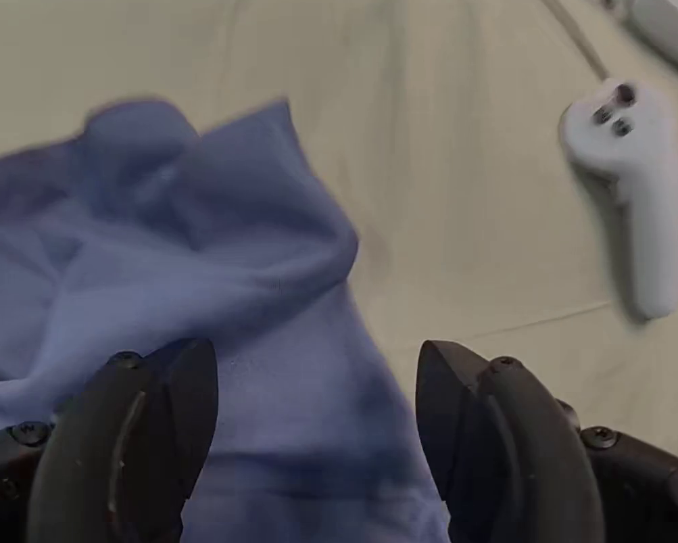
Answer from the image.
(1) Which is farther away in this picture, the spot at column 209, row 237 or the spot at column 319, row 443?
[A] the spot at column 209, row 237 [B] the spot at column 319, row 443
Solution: [A] the spot at column 209, row 237
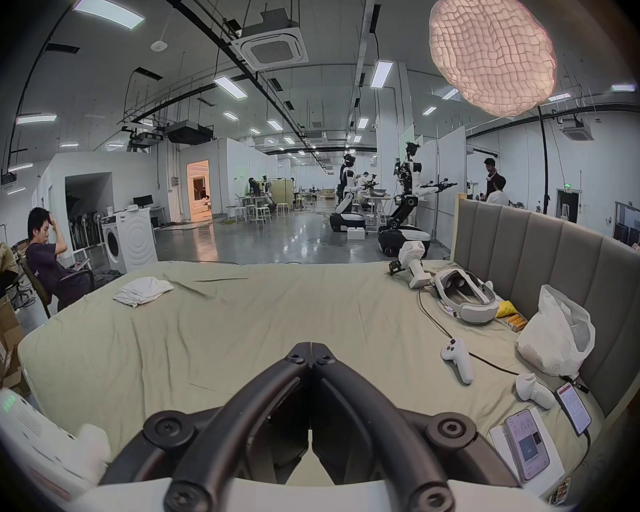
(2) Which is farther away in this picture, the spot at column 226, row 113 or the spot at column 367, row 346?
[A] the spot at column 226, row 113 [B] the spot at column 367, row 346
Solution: [A] the spot at column 226, row 113
